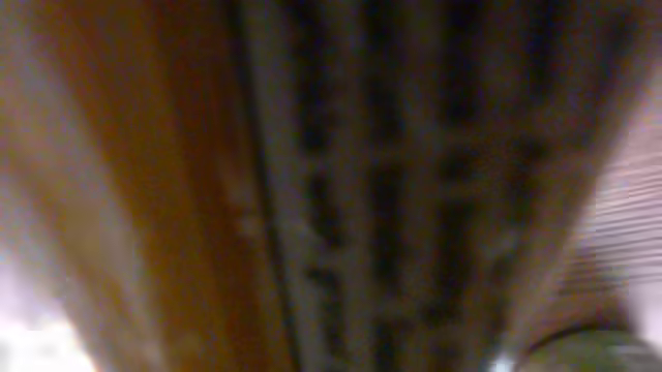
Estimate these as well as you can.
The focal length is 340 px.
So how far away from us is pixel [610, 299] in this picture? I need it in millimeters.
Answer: 151 mm.
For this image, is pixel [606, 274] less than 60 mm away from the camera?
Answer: No.
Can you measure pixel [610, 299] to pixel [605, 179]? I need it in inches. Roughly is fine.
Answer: 3 in.
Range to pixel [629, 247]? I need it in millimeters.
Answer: 133 mm.
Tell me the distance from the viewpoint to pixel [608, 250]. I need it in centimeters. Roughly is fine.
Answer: 13 cm.
